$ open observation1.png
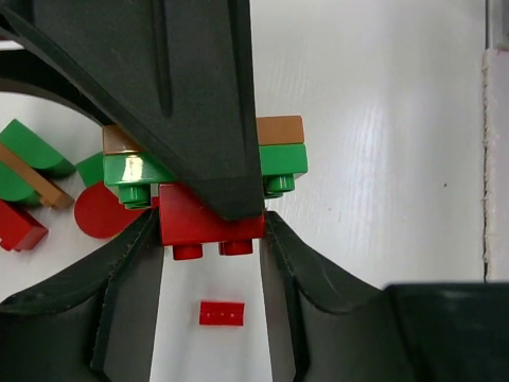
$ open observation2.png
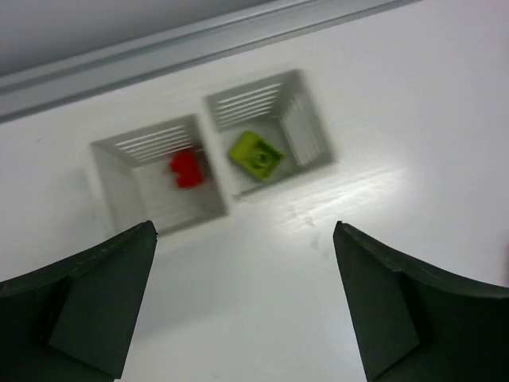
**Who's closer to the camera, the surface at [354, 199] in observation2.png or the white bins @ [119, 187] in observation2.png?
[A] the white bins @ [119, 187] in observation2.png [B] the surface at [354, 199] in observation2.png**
A

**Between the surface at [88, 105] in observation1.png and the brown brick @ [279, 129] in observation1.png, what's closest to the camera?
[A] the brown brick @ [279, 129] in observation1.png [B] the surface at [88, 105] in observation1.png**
A

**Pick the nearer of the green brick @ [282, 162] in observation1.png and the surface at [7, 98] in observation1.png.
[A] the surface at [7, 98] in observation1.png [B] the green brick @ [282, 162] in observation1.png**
B

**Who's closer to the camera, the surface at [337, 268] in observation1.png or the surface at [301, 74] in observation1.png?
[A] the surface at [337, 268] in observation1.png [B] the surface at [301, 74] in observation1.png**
A

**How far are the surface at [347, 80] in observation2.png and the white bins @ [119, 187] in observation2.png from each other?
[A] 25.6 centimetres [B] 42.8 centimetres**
A

